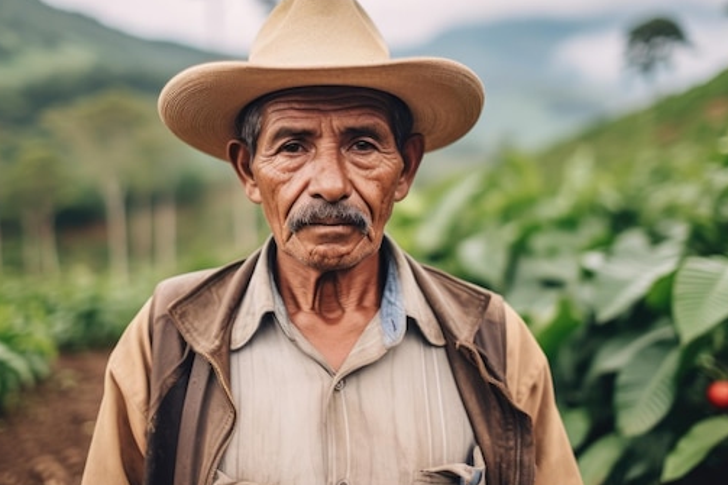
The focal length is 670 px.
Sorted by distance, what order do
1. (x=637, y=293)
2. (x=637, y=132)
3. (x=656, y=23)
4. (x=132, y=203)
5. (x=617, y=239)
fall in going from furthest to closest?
1. (x=656, y=23)
2. (x=132, y=203)
3. (x=637, y=132)
4. (x=617, y=239)
5. (x=637, y=293)

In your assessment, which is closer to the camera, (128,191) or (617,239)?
(617,239)

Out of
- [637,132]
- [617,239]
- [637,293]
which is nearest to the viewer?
[637,293]

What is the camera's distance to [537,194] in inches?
216

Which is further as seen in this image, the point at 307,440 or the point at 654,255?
the point at 654,255

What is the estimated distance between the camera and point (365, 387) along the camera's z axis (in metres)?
1.58

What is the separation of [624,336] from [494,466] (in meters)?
1.69

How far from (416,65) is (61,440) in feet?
10.2

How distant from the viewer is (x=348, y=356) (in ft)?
5.21

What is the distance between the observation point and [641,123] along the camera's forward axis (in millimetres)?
26050

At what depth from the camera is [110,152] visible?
34.3m

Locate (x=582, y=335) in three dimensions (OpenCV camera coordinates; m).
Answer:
(1.04, 0.44, 3.22)

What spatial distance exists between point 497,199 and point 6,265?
26.0 meters

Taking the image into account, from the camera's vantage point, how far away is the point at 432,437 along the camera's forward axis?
1.57m

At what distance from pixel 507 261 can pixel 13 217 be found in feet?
94.3

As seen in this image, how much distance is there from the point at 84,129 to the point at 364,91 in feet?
119

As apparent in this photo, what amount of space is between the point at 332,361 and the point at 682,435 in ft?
6.25

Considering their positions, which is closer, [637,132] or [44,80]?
[637,132]

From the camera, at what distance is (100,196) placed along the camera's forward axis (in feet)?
109

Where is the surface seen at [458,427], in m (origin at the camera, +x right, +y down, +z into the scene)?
(0.22, 0.44, 1.60)

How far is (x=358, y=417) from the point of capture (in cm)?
153

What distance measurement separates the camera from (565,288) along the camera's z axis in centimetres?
384

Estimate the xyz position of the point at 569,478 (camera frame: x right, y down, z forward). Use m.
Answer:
(0.52, 0.59, 1.72)
